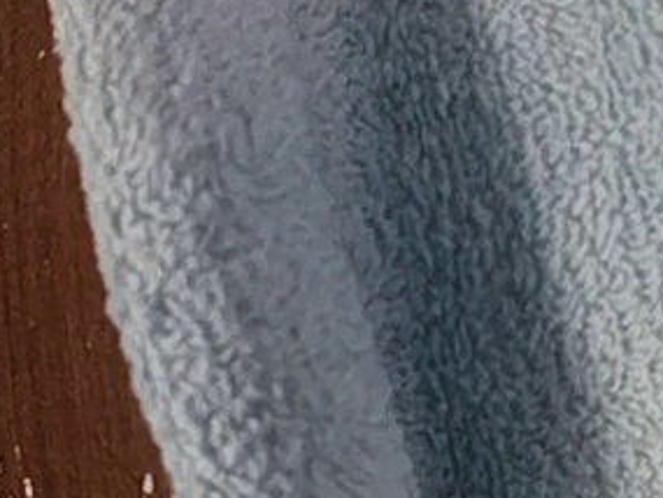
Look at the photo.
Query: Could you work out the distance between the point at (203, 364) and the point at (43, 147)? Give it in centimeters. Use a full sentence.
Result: The direct distance between the point at (203, 364) and the point at (43, 147) works out to 9.8 cm.
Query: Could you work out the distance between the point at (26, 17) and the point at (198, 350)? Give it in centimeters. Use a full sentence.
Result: The direct distance between the point at (26, 17) and the point at (198, 350) works out to 11.7 cm.
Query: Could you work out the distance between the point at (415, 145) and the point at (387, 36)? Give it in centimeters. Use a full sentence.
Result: The direct distance between the point at (415, 145) and the point at (387, 36) works out to 1.4 cm.
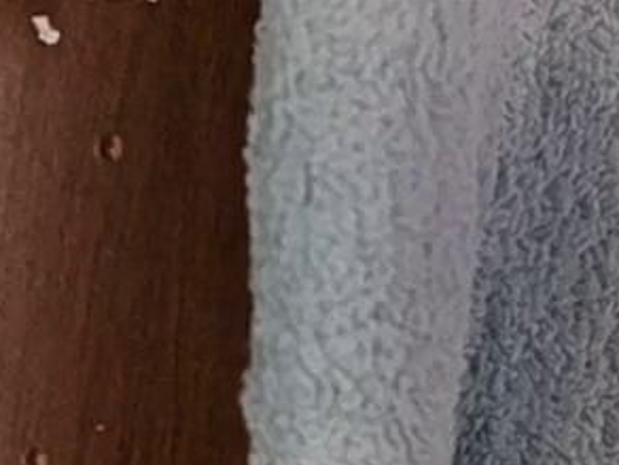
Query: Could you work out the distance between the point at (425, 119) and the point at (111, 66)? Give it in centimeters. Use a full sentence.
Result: The direct distance between the point at (425, 119) and the point at (111, 66) works out to 4.2 cm.
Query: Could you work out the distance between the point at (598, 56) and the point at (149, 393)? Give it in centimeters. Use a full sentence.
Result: The direct distance between the point at (598, 56) and the point at (149, 393) works out to 7.9 cm.
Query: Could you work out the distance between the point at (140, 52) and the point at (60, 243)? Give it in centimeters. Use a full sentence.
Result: The direct distance between the point at (140, 52) and the point at (60, 243) works out to 2.8 cm.
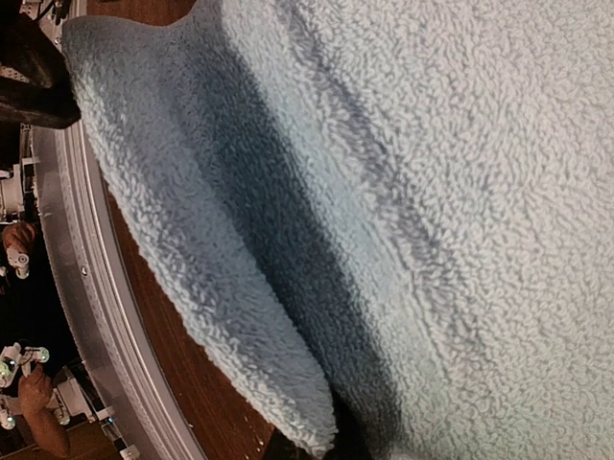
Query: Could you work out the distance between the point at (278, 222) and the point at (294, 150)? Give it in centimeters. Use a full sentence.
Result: The direct distance between the point at (278, 222) and the point at (294, 150) works out to 1.8 cm.
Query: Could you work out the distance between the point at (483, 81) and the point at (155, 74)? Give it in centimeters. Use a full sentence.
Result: The direct distance between the point at (483, 81) and the point at (155, 74) works out to 8.5 cm.
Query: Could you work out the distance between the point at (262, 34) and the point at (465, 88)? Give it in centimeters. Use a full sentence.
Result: The direct distance between the point at (262, 34) and the point at (465, 88) works out to 5.3 cm.
